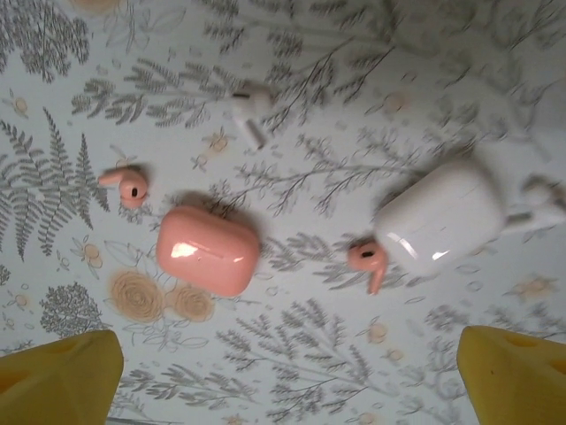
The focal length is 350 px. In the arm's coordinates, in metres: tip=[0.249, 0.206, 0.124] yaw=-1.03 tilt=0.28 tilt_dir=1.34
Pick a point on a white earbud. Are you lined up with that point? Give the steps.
White earbud: at (250, 111)
Spot straight below the gripper: (325, 228)
Error right in the picture ≈ -0.038 m
Error up in the picture ≈ 0.066 m
Picture right, in the arm's axes = (cos(yaw), sin(yaw)) = (cos(-1.03), sin(-1.03)) = (0.515, -0.857)
Picture up, in the arm's axes = (-sin(yaw), cos(yaw)) = (0.857, 0.515)
Move = error right × picture right + error up × picture up = -0.038 × (0.515, -0.857) + 0.066 × (0.857, 0.515) = (0.037, 0.067) m
Goal = tip + move = (0.249, 0.206) + (0.037, 0.067) = (0.286, 0.273) m
Distance to move = √(0.037² + 0.067²) = 0.077 m
Lined up (within 0.02 m)? 0.077 ≥ 0.02, so no
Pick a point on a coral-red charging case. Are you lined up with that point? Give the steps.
Coral-red charging case: at (208, 250)
Spot straight below the gripper: (325, 228)
Error right in the picture ≈ -0.063 m
Error up in the picture ≈ -0.008 m
Picture right, in the arm's axes = (cos(yaw), sin(yaw)) = (cos(-1.03), sin(-1.03)) = (0.515, -0.857)
Picture up, in the arm's axes = (-sin(yaw), cos(yaw)) = (0.857, 0.515)
Move = error right × picture right + error up × picture up = -0.063 × (0.515, -0.857) + (-0.008) × (0.857, 0.515) = (-0.039, 0.050) m
Goal = tip + move = (0.249, 0.206) + (-0.039, 0.050) = (0.210, 0.256) m
Distance to move = √((-0.039)² + 0.050²) = 0.063 m
Lined up (within 0.02 m)? 0.063 ≥ 0.02, so no
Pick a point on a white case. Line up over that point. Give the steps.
White case: at (447, 217)
Spot straight below the gripper: (325, 228)
Error right in the picture ≈ 0.060 m
Error up in the picture ≈ 0.014 m
Picture right, in the arm's axes = (cos(yaw), sin(yaw)) = (cos(-1.03), sin(-1.03)) = (0.515, -0.857)
Picture up, in the arm's axes = (-sin(yaw), cos(yaw)) = (0.857, 0.515)
Move = error right × picture right + error up × picture up = 0.060 × (0.515, -0.857) + 0.014 × (0.857, 0.515) = (0.043, -0.044) m
Goal = tip + move = (0.249, 0.206) + (0.043, -0.044) = (0.292, 0.162) m
Distance to move = √(0.043² + (-0.044)²) = 0.062 m
Lined up before the move (within 0.02 m)? 0.062 ≥ 0.02, so no
